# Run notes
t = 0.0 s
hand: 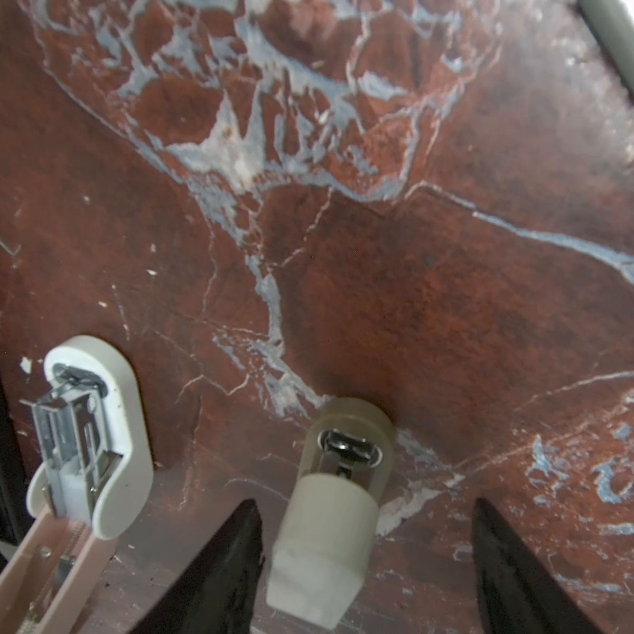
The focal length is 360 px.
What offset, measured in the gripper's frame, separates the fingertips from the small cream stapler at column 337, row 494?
Left 0.2 in, up 0.7 in and back 0.2 in
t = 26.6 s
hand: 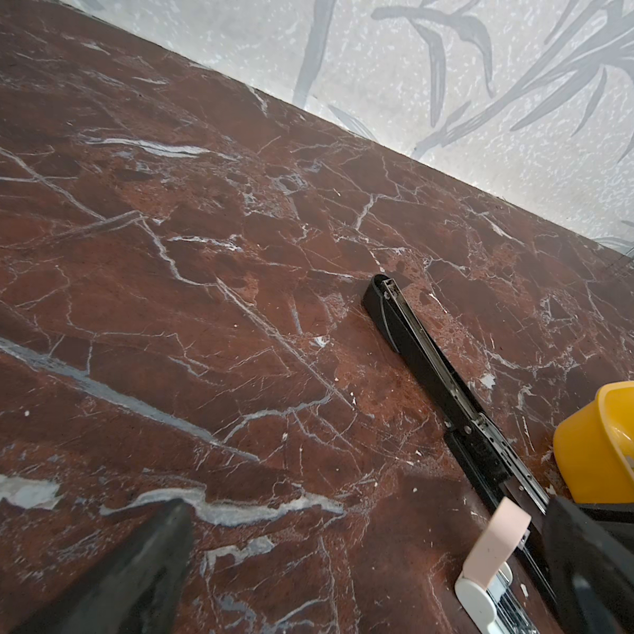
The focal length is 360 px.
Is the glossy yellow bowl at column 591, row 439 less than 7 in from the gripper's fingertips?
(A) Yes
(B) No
(B) No
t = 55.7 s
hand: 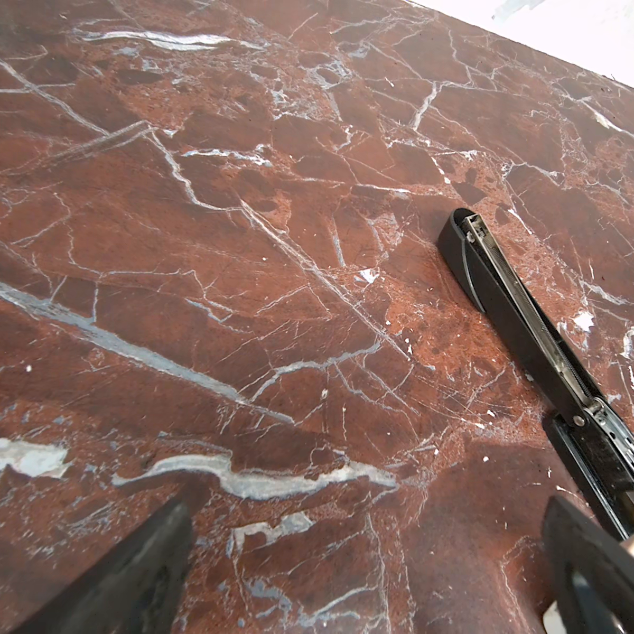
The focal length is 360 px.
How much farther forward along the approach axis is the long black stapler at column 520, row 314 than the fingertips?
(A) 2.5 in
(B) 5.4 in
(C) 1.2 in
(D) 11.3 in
(B) 5.4 in
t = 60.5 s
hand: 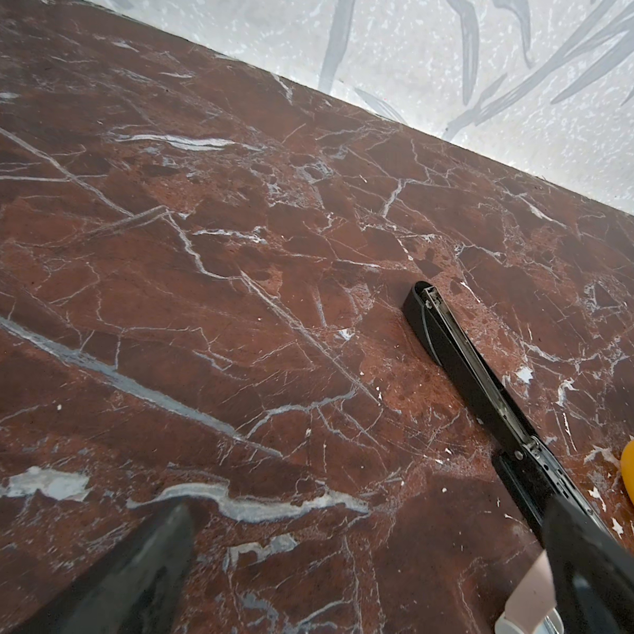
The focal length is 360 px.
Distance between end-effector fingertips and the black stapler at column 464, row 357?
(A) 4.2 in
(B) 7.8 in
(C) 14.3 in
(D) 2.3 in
(B) 7.8 in
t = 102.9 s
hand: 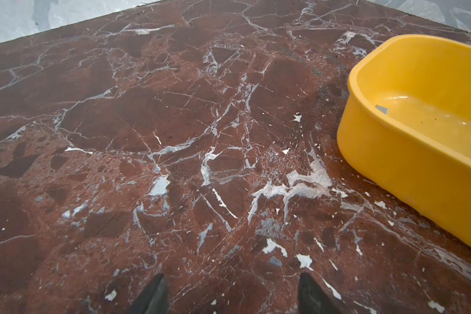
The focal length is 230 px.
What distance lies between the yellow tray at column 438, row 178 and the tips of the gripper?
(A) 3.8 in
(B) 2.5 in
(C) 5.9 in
(C) 5.9 in
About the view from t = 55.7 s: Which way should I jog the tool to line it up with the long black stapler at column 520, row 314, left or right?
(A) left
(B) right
(B) right
